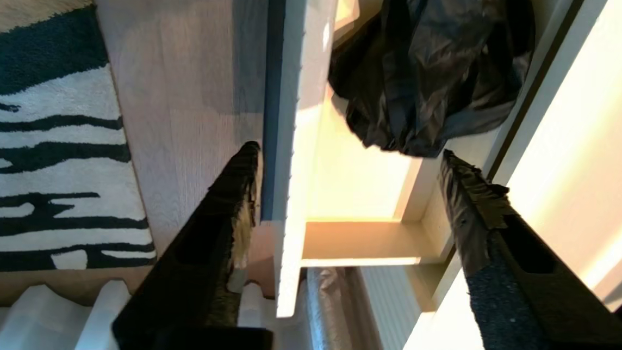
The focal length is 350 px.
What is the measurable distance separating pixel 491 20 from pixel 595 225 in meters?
0.26

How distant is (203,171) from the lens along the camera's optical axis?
748 millimetres

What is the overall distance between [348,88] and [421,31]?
10.0cm

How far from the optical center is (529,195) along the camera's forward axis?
1.061 ft

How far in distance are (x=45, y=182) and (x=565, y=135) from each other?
33.39 inches

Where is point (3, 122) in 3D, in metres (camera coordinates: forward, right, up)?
(0.624, -0.538, 0.091)

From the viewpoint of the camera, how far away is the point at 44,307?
2.771 feet

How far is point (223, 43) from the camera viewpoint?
604 millimetres

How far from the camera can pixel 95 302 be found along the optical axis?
864 millimetres

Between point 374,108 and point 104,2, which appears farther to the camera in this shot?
point 104,2

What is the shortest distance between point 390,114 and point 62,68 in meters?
0.56

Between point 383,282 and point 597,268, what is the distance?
272mm

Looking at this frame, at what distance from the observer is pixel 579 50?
9.53 inches

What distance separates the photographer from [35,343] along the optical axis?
0.79m

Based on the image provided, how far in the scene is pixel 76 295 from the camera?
2.962 ft

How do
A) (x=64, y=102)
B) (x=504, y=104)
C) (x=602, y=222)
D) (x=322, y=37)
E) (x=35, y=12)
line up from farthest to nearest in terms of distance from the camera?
(x=64, y=102)
(x=35, y=12)
(x=602, y=222)
(x=504, y=104)
(x=322, y=37)

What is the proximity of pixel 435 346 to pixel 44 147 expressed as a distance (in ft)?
2.46

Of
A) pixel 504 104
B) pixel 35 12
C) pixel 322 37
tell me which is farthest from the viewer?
pixel 35 12

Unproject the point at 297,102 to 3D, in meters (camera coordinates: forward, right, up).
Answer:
(0.243, -0.009, 0.050)

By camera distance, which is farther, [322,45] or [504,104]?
[504,104]

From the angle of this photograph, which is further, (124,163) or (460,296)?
(124,163)

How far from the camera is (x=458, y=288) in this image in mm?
402

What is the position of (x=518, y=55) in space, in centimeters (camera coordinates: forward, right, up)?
(28.2, 17.0, 9.7)
